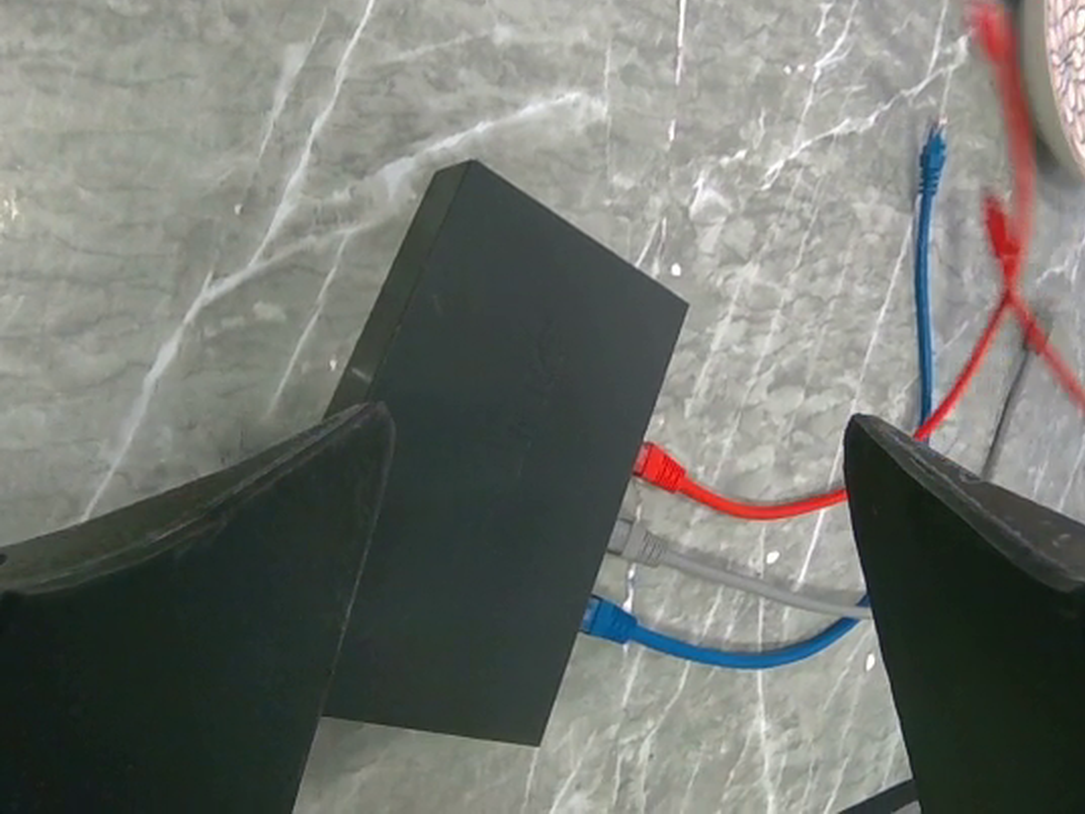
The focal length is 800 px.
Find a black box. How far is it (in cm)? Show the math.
Position in the image: (515, 347)
Opposite edges: (384, 724), (556, 218)
Size in the image = sqrt((556 - 384)^2 + (724 - 218)^2) = 534 px
Real size: about 15.6 cm
Distance from the camera = focal length * real size / size in the image = 800 * 15.6 / 534 = 23.4 cm
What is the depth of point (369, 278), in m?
0.24
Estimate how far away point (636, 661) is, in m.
0.31
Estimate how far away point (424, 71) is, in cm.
25.2
